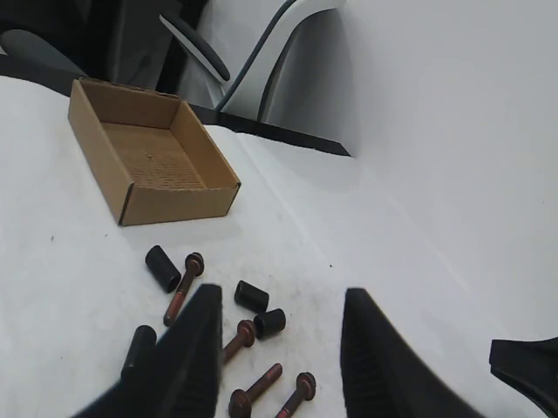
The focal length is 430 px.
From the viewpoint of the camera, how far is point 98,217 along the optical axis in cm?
35.9

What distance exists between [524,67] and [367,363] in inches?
23.35

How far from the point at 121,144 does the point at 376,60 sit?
495 mm

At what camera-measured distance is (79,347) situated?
10.58 inches

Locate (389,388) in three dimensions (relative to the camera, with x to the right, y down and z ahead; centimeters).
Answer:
(2.0, 3.6, 7.8)

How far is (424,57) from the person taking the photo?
2.247 feet

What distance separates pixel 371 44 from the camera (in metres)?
0.773

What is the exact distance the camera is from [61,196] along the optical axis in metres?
0.358

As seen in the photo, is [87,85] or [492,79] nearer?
[87,85]

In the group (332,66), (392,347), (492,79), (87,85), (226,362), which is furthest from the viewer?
(332,66)

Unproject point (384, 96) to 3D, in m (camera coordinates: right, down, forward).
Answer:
(0.180, -0.163, 0.743)

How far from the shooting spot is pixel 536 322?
0.533 meters

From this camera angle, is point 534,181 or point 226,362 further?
point 534,181

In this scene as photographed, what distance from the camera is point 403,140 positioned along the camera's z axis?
0.705m

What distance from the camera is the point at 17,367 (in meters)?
0.243

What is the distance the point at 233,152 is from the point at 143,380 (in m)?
0.489

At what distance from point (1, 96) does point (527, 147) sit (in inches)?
23.63

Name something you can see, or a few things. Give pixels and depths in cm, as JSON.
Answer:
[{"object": "box", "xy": [179, 201], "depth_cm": 37.7}]
